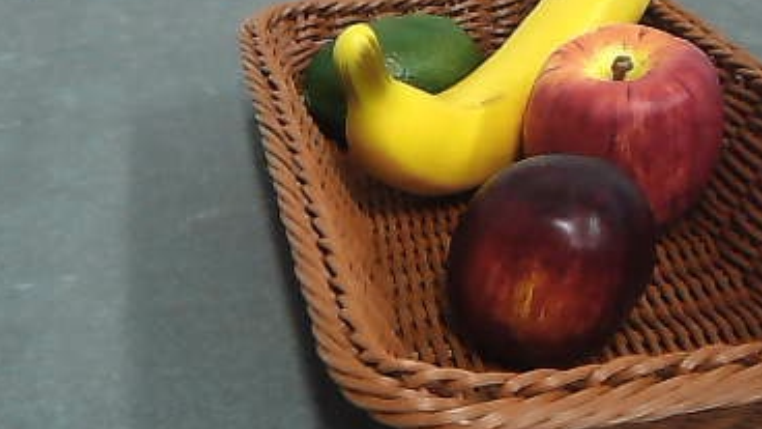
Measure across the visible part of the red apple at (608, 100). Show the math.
Actual span ≈ 6.7 cm
Edges: (543, 68), (717, 154)
Apparent span = sqrt((717 - 543)^2 + (154 - 68)^2) = 194 px
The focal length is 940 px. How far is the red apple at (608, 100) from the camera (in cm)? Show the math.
Distance from the camera = focal length * actual span / apparent span = 940 * 6.7 / 194 = 32.5 cm
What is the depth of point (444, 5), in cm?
44.7
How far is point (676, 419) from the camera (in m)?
0.240
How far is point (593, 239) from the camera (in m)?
0.266
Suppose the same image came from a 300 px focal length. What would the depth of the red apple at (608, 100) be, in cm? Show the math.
Distance from the camera = focal length * actual span / apparent span = 300 * 6.7 / 194 = 10.4 cm
